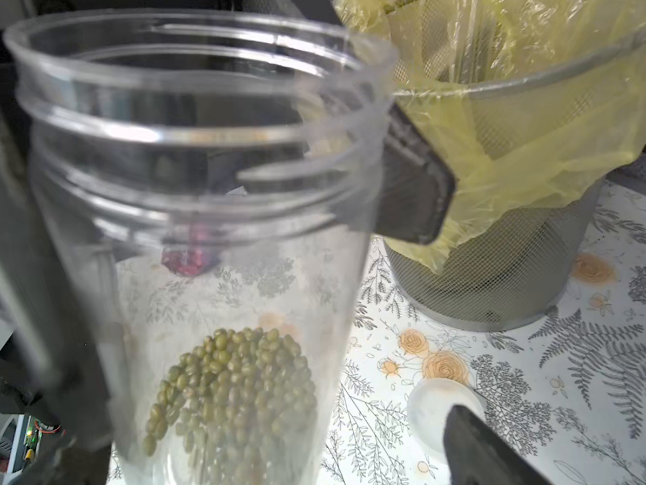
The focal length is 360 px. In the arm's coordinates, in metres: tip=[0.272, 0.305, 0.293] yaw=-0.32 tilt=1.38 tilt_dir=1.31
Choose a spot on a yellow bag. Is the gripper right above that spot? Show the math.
Yellow bag: at (529, 11)
Spot straight below the gripper: (275, 427)
Error right in the picture ~ 0.237 m
Error up in the picture ~ 0.339 m
Picture right, in the arm's axes = (cos(yaw), sin(yaw)) = (cos(-0.32), sin(-0.32)) = (0.949, -0.315)
Picture up, in the arm's axes = (-sin(yaw), cos(yaw)) = (0.315, 0.949)
Move = error right * picture right + error up * picture up = 0.237 * (0.949, -0.315) + 0.339 * (0.315, 0.949) = (0.332, 0.247) m
New position = tip + move = (0.272, 0.305) + (0.332, 0.247) = (0.604, 0.552) m
Length of the move = sqrt(0.332**2 + 0.247**2) = 0.414 m
Lined up (within 0.02 m)? 0.414 >= 0.02, so no
